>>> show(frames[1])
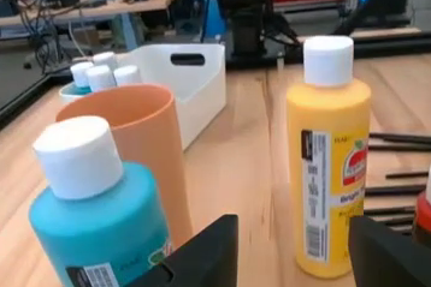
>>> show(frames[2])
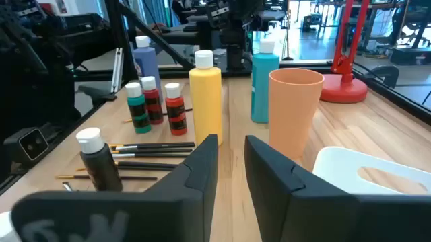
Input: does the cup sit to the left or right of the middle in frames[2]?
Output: Right.
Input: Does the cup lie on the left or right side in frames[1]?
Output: Left.
